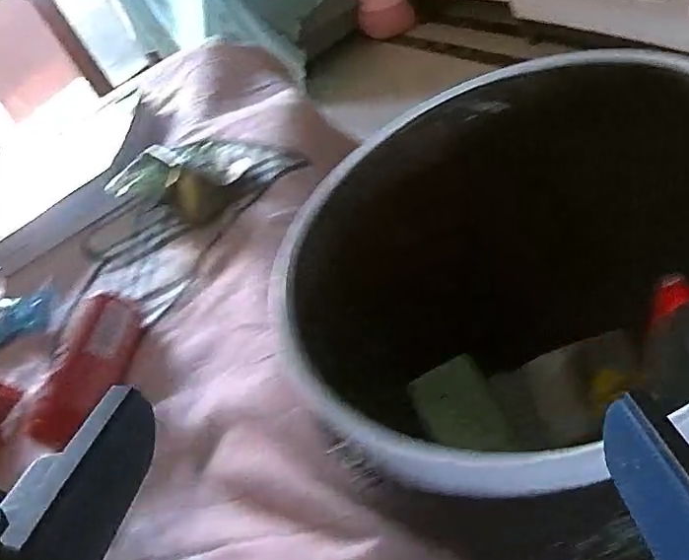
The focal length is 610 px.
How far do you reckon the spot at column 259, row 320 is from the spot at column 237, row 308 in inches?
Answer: 1.0 in
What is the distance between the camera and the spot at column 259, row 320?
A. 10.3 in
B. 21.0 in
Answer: A
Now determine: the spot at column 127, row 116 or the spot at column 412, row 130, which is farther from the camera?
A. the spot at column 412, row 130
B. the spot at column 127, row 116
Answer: B
